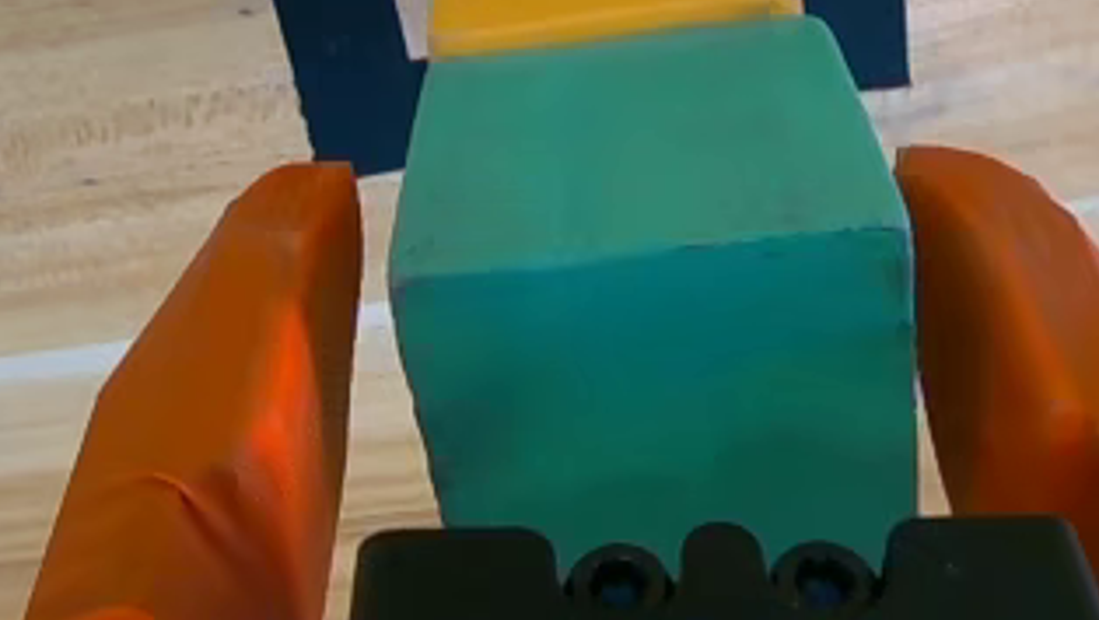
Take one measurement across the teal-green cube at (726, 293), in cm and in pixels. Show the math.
Real span: about 4.2 cm
Endpoints: (394, 302), (912, 288)
Apparent span = sqrt((912 - 394)^2 + (302 - 288)^2) = 518 px
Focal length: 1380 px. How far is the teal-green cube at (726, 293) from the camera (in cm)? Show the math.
Depth = focal length * real span / apparent span = 1380 * 4.2 / 518 = 11.2 cm
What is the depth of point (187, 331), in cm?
11.4
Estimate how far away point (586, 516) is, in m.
0.123
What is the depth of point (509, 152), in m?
0.124
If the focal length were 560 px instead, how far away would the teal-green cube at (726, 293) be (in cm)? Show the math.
Depth = focal length * real span / apparent span = 560 * 4.2 / 518 = 4.5 cm
